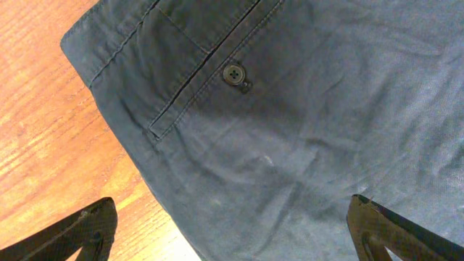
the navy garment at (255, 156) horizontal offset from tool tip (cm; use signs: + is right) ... +2
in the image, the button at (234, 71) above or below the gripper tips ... above
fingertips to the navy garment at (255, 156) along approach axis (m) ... 0.07
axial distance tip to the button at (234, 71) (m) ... 0.10
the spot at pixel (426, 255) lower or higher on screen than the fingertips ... lower
